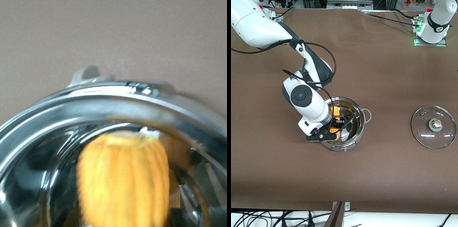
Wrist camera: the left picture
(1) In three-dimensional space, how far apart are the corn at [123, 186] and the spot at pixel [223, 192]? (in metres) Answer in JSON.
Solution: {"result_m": 0.07}
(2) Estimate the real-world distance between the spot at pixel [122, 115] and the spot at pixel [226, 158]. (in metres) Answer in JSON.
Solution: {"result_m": 0.06}
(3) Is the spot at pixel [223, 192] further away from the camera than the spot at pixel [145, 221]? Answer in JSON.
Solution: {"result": true}
